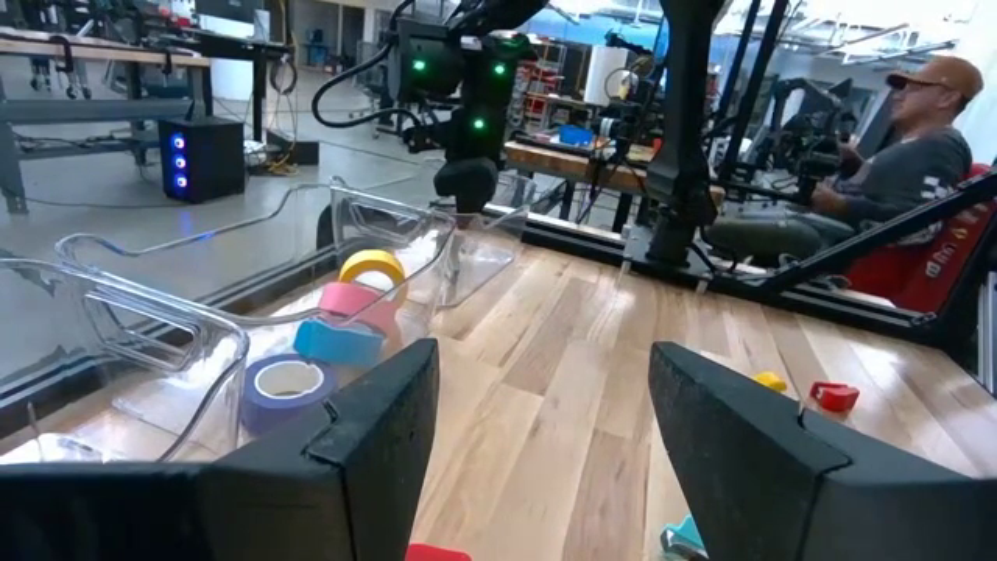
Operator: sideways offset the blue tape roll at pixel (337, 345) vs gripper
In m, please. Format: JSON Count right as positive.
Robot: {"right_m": -0.130}
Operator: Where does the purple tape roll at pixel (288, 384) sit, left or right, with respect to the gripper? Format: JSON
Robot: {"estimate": "left"}
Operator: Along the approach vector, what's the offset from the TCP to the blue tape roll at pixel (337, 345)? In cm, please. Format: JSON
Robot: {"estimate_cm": 23.0}
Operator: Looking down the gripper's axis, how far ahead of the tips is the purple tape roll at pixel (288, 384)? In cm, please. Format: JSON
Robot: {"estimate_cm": 19.3}
